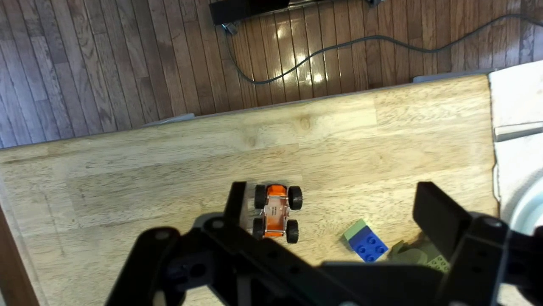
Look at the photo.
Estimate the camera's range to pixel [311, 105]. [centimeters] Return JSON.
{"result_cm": 36.8}

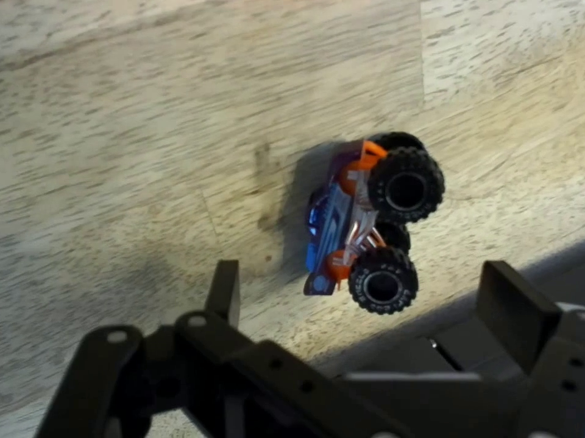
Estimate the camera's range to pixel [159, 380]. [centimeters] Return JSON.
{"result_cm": 11.1}

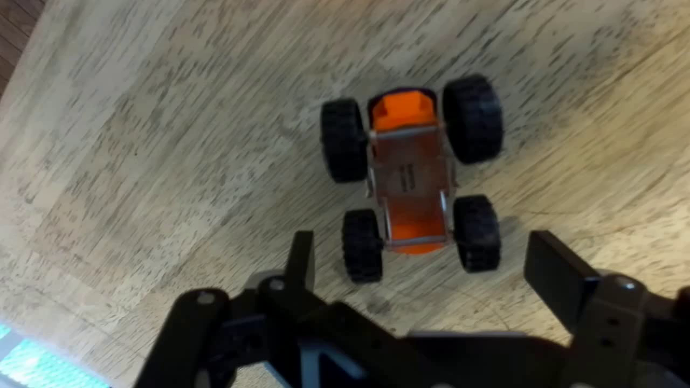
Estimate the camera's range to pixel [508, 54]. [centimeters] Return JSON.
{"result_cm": 14.3}

